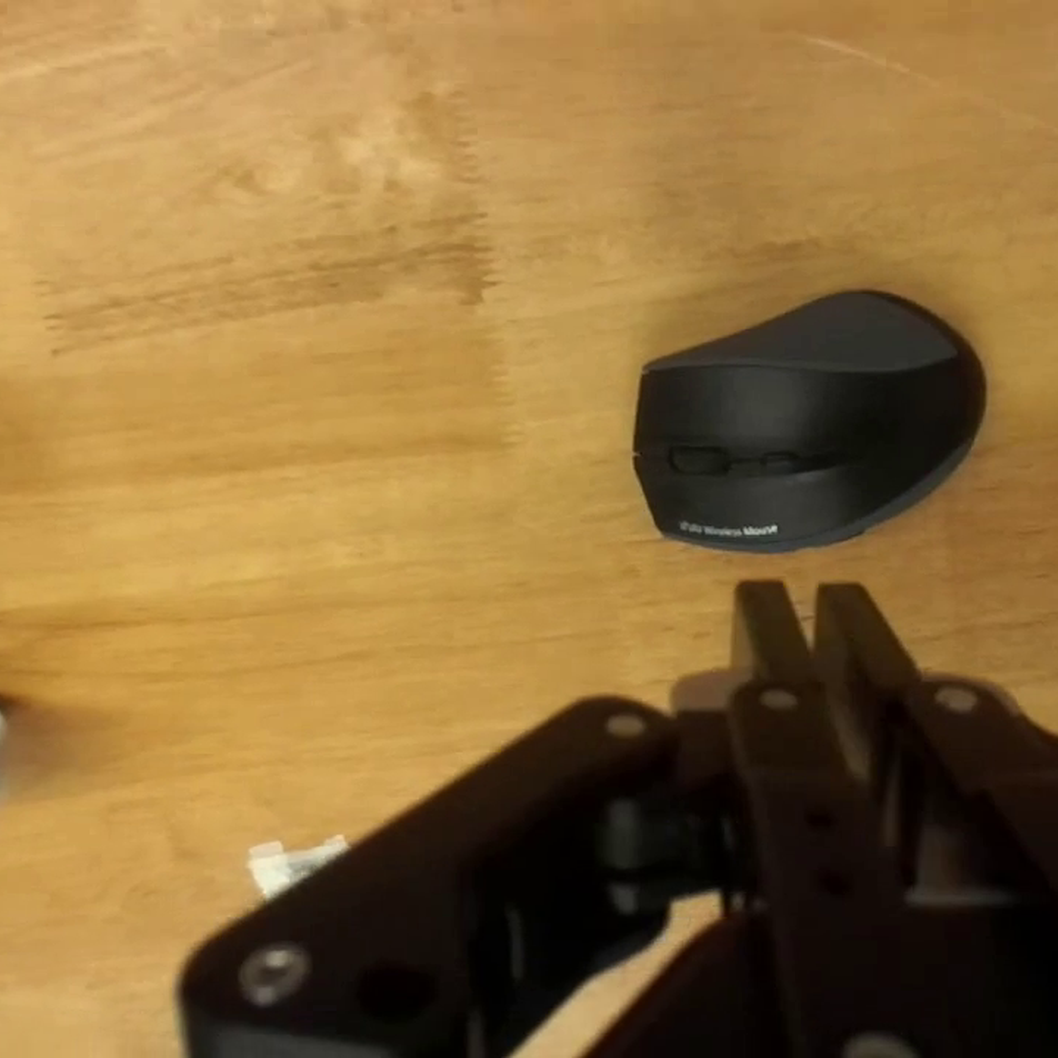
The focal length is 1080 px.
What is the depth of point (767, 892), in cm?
8.7
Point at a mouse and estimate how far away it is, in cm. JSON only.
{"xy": [807, 420], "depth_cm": 29.8}
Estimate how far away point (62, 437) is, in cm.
33.6
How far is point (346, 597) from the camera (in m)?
0.354
